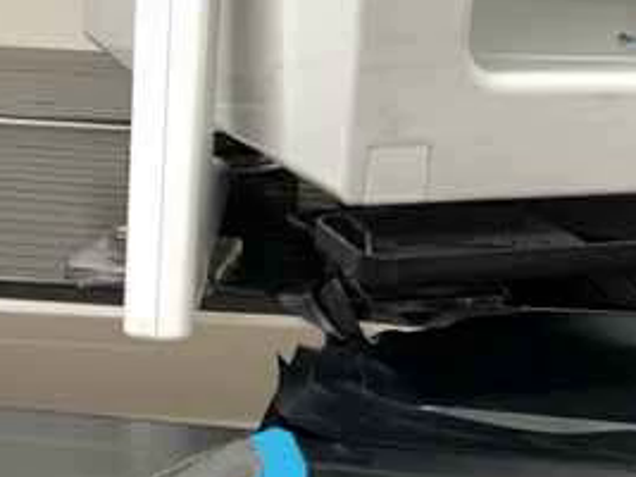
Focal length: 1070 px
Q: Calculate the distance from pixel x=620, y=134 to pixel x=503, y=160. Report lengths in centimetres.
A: ~3.4 centimetres.
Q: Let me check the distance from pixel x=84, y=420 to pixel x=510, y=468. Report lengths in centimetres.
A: ~10.3 centimetres.
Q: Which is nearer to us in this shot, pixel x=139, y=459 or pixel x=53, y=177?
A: Pixel x=139, y=459.
